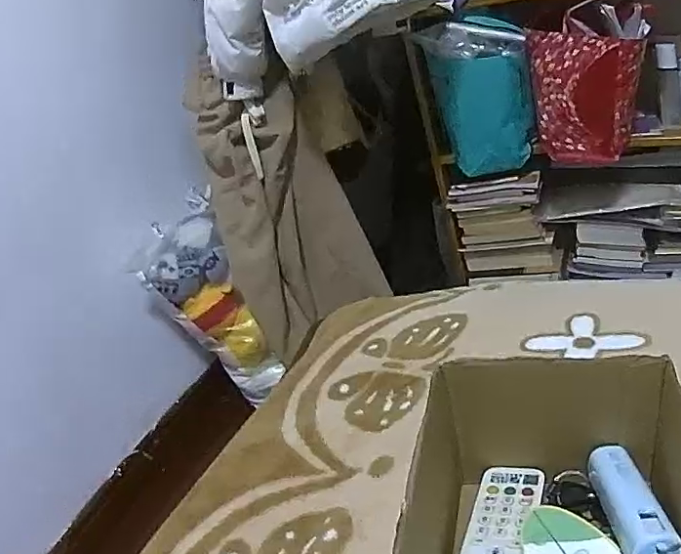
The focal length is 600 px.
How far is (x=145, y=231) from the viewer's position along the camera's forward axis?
1.336 meters

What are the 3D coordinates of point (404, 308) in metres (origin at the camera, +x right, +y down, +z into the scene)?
(0.076, 0.037, 0.715)

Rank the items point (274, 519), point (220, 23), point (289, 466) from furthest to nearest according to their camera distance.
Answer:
point (220, 23), point (289, 466), point (274, 519)

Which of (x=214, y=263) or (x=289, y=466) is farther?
(x=214, y=263)

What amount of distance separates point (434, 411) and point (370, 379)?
267mm

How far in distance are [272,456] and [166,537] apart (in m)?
0.124

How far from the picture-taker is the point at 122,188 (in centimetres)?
129.1

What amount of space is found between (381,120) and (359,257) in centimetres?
32.9

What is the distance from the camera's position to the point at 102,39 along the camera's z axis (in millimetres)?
1238

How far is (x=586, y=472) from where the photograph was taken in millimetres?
363

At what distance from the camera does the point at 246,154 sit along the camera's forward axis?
46.89 inches

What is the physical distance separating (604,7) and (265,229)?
0.777 metres

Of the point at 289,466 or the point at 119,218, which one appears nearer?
the point at 289,466

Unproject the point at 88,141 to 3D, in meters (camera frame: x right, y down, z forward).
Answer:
(-0.556, -0.312, 1.220)

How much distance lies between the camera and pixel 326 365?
0.656m

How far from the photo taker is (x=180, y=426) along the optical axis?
4.487ft

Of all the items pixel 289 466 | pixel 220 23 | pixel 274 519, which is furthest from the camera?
pixel 220 23

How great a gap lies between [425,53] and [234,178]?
452 millimetres

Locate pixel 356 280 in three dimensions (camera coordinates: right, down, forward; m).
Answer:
(0.035, 0.008, 1.315)

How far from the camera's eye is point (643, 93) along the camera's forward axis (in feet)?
3.531

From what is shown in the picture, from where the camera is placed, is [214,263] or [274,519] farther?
[214,263]

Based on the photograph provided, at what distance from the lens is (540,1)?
1051 mm

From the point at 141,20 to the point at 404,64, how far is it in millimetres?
645
